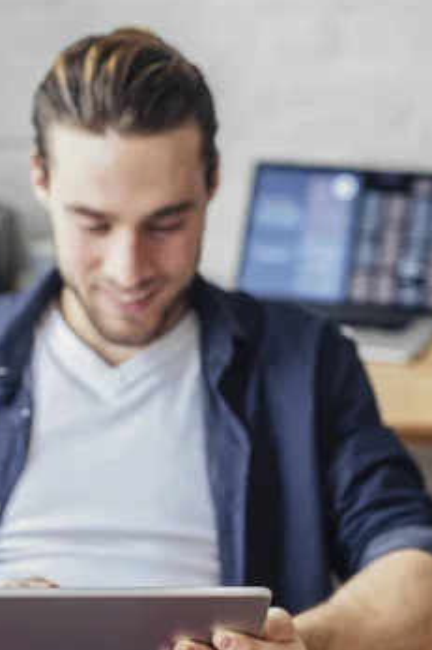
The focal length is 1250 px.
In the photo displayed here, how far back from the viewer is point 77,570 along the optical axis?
52.0 inches

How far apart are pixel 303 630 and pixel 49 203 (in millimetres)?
518

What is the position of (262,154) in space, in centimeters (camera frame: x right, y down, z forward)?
(8, -31, 226)

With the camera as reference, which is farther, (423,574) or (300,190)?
(300,190)

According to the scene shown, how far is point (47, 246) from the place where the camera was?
7.21 feet

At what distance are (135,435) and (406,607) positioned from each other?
13.4 inches

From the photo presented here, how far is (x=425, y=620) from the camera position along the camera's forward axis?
127cm

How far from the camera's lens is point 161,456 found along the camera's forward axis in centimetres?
136

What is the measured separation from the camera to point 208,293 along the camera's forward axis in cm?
146

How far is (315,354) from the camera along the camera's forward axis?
1.42m

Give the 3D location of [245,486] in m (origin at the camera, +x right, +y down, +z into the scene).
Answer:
(0.03, 0.17, 1.35)

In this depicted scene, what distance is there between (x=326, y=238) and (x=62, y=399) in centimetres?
85

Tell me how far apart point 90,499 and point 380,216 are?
0.96m

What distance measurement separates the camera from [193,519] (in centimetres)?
134

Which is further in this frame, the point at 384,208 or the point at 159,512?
the point at 384,208

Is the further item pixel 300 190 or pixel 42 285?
pixel 300 190

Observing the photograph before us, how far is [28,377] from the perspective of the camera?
1.40 meters

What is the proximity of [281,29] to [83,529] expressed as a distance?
3.82 ft

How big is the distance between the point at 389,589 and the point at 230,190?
3.78 feet

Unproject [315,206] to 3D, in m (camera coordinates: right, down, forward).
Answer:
(0.17, -0.20, 2.15)

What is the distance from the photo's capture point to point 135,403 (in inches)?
54.6
